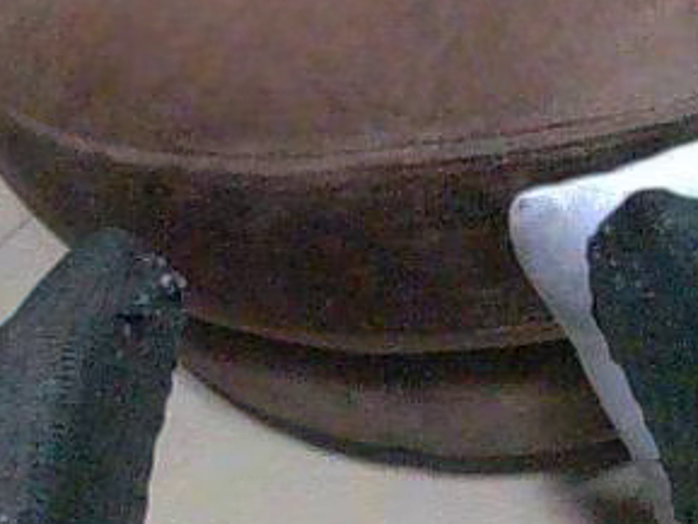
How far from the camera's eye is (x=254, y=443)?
2.378 ft

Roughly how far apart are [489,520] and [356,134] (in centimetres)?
36.2

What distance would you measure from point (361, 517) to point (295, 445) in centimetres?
7.7

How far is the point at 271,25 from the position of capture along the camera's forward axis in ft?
1.281

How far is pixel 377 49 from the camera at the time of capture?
1.222 ft

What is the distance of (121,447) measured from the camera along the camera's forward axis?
8.3 cm

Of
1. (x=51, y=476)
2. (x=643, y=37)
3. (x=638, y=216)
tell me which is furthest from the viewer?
(x=643, y=37)

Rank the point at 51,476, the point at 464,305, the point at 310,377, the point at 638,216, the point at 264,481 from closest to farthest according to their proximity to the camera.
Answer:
the point at 51,476 < the point at 638,216 < the point at 464,305 < the point at 310,377 < the point at 264,481

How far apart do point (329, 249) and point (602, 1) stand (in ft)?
0.479

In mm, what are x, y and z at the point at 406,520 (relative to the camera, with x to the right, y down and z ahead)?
(38, 172, 661)

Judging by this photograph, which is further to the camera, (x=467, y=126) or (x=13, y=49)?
(x=13, y=49)

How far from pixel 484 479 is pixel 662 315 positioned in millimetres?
591

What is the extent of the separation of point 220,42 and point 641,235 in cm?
32.2

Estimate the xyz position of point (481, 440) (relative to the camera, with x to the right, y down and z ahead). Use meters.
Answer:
(0.080, 0.108, 0.599)

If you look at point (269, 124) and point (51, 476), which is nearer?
point (51, 476)

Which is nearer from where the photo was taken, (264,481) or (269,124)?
(269,124)

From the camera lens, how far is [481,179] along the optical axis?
36.8 cm

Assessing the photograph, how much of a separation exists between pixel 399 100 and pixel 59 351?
0.990 ft

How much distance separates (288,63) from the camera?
38.4 centimetres

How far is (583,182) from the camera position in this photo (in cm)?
32.0

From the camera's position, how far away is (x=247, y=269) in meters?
0.441

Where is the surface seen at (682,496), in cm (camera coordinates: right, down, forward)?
(3.1, 2.2, 9.2)

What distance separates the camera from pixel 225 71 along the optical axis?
39.4cm
